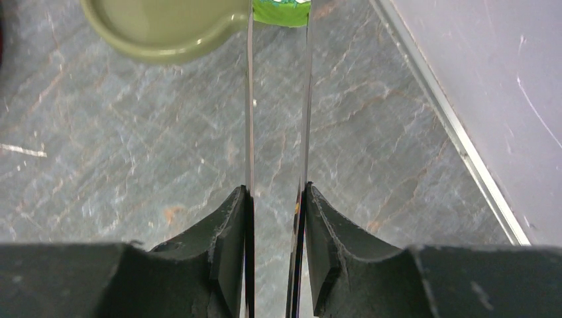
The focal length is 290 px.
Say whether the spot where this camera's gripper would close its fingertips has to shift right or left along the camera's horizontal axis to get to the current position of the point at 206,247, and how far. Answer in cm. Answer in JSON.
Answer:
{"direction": "left", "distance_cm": 1.7}

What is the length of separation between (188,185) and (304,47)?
0.558 ft

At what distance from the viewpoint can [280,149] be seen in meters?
0.263

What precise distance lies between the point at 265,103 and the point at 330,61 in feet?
0.243

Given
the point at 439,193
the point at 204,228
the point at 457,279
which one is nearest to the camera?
the point at 457,279

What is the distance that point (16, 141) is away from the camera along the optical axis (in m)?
0.270

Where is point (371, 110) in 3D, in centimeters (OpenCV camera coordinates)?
(8.5, -4.6, 26.6)

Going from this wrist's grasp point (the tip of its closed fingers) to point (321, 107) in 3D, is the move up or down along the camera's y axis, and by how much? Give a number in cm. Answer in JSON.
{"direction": "up", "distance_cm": 6.6}

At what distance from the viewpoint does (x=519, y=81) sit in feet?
0.738

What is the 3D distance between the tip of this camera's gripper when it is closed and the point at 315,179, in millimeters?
115

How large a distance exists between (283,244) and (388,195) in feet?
0.339

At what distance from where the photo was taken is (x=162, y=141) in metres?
0.267

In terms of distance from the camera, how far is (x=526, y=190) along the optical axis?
266 millimetres

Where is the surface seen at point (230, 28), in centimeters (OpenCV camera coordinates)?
(-4.6, -12.4, 26.9)

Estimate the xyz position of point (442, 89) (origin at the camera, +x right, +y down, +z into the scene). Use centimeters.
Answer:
(16.7, -7.3, 29.2)

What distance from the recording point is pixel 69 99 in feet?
0.900

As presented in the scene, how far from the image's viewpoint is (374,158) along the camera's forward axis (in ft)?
0.854

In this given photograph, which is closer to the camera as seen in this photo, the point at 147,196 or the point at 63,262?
the point at 63,262

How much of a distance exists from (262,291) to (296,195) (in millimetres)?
88

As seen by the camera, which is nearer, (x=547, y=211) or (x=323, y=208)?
(x=323, y=208)

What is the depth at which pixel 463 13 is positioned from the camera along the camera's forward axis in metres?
0.246

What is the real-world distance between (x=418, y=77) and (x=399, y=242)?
0.153 metres

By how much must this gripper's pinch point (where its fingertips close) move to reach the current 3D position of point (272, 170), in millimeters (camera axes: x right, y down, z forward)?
(-5, -7, 112)

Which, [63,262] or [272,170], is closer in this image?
[63,262]

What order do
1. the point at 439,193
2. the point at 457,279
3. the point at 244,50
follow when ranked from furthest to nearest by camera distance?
the point at 244,50 > the point at 439,193 > the point at 457,279

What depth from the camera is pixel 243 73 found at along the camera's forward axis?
27.3 centimetres

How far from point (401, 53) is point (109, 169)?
29.7 cm
